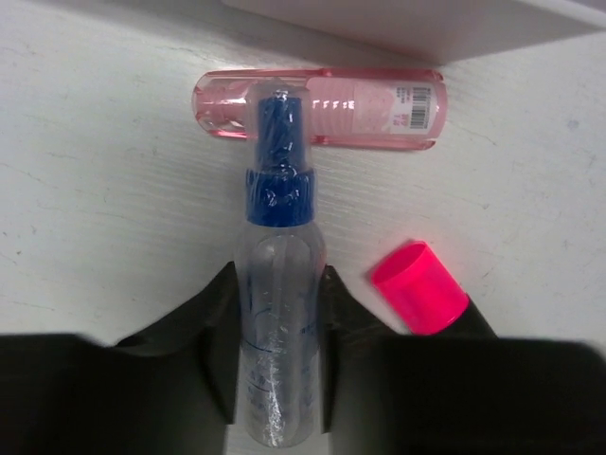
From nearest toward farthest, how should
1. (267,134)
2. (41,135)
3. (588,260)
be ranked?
(267,134) → (41,135) → (588,260)

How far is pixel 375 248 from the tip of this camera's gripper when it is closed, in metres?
0.039

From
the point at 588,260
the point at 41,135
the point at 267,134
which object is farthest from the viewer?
the point at 588,260

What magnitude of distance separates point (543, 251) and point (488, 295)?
29 millimetres

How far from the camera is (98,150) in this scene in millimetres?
134

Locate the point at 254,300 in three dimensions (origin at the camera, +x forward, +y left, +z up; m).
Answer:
(0.126, 0.014, -0.024)

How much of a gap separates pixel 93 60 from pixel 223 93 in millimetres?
47

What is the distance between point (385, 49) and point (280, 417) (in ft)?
0.454

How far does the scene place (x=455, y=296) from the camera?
14.6 centimetres

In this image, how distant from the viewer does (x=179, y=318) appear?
8.9cm

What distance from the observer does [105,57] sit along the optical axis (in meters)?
0.125

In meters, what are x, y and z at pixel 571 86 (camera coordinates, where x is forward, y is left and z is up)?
(0.138, -0.103, 0.054)

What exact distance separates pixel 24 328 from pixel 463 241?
187 mm

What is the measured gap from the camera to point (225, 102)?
12.3cm

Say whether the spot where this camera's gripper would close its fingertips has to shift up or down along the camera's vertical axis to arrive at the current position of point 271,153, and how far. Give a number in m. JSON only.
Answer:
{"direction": "up", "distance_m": 0.040}

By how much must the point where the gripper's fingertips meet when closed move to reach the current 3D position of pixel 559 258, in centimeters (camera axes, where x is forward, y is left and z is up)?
(1.0, -11.9, 0.5)

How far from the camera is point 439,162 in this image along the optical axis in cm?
14.3

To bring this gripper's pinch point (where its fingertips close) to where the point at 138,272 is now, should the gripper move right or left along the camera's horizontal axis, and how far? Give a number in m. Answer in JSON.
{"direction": "left", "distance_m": 0.058}

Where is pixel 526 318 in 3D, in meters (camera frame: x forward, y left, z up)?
(0.167, -0.105, -0.040)

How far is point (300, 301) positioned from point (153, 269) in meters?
0.063

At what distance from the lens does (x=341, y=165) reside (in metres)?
0.141

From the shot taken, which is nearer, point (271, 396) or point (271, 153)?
point (271, 153)

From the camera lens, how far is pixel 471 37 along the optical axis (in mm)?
92

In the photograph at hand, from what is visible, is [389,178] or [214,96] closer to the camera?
[214,96]

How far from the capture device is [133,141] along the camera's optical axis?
13.4cm

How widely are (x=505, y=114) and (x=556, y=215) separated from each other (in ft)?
0.163

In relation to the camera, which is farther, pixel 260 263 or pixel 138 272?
pixel 138 272
